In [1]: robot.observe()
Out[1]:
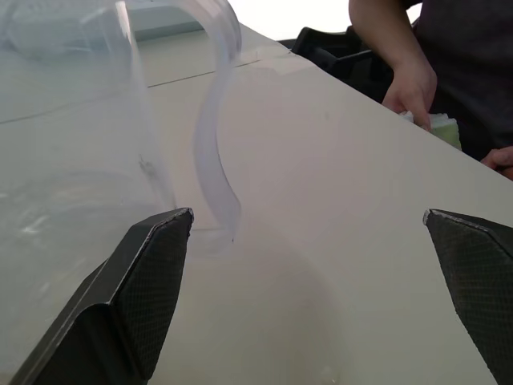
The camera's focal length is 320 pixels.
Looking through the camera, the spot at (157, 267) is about 71 millimeters away.
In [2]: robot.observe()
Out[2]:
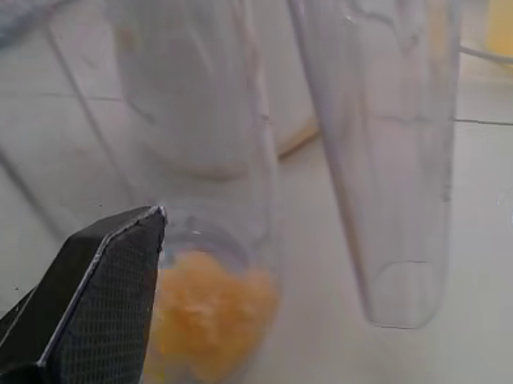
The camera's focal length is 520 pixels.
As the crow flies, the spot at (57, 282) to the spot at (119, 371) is 17 millimeters.
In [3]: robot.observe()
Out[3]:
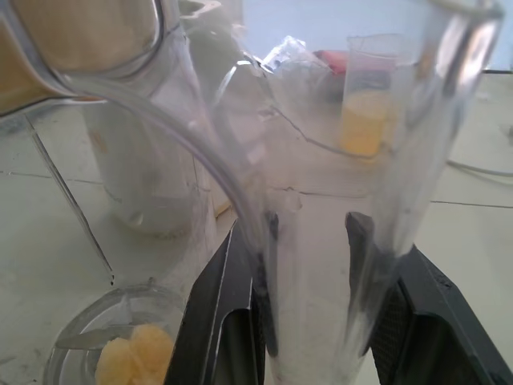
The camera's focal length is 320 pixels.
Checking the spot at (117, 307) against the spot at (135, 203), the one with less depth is the spot at (117, 307).
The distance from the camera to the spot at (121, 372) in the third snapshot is 128 millimeters.
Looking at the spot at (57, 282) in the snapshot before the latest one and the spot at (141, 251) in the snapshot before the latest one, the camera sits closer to the spot at (57, 282) in the snapshot before the latest one.
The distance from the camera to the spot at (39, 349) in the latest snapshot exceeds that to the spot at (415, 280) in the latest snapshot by 99 millimeters.
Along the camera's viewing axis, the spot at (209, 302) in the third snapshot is 62 millimeters out.
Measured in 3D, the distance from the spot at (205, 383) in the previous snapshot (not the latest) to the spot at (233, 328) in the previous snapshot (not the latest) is 21 millimeters.
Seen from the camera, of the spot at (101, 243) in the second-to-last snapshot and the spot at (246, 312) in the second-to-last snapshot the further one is the spot at (246, 312) in the second-to-last snapshot.
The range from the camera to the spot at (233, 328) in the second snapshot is 171 millimeters.
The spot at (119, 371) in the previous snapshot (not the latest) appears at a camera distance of 75 millimeters.
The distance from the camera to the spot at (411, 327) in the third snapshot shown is 61 millimeters.
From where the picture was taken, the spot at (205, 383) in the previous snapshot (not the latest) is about 171 millimeters away.
